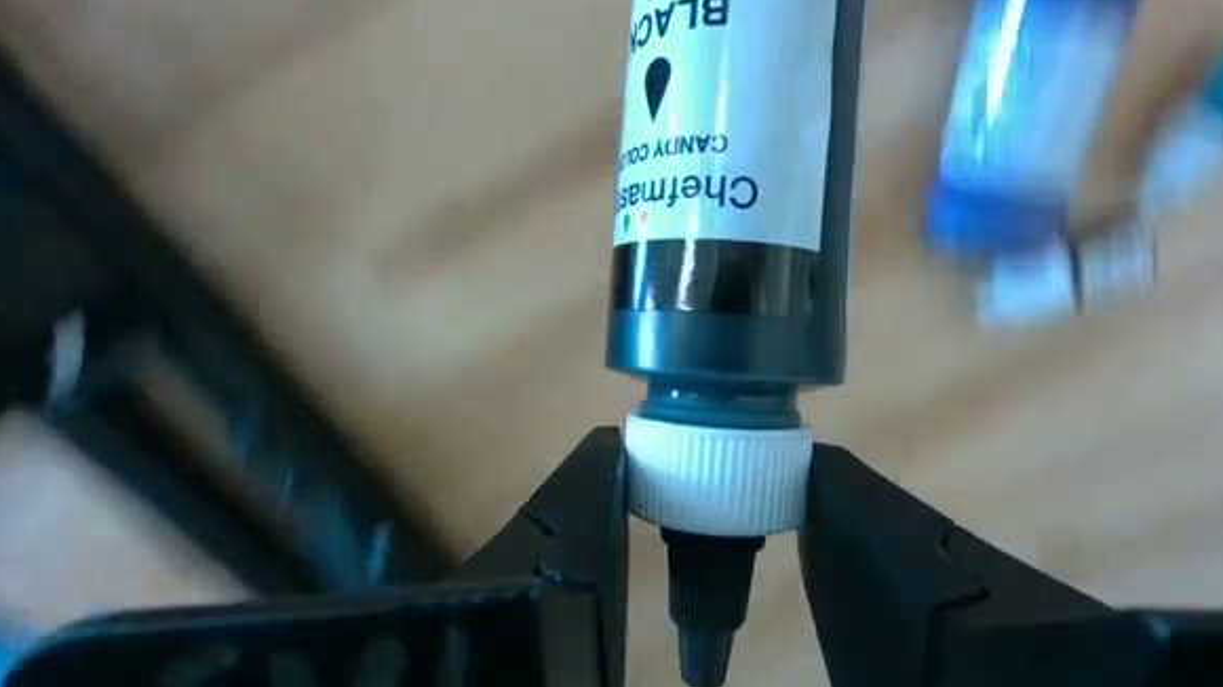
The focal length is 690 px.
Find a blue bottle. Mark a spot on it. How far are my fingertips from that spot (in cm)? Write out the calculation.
Where the fingertips would meet: pixel (733, 467), depth ~ 11.0 cm
Blue bottle: pixel (1055, 7), depth ~ 15.3 cm
Ahead = object depth - fingertip depth = 15.3 - 11.0 = 4.3 cm
Right of the fingertips ~ 7.7 cm
Down from the fingertips ~ -9.6 cm
Distance = sqrt(ahead**2 + right**2 + down**2) = sqrt(4.3**2 + 7.7**2 + (-9.6)**2) = 13.0 cm
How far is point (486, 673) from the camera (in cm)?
3.5
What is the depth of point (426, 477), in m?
0.249
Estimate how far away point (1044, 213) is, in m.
0.181
